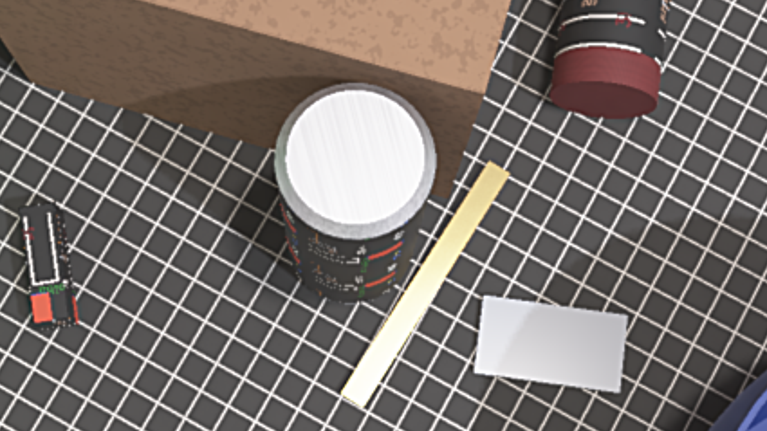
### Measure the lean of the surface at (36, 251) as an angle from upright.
about 90°

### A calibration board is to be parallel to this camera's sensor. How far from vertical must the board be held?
about 76°

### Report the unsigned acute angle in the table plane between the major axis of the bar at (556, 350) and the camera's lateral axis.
about 8°

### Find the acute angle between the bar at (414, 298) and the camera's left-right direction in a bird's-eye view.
about 58°

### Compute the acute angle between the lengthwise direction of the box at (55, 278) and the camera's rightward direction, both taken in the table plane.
about 80°

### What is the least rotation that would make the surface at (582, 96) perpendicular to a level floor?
about 0°

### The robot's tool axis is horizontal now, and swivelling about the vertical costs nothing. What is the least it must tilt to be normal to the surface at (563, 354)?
about 90°

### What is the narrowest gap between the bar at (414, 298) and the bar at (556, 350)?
about 2 centimeters

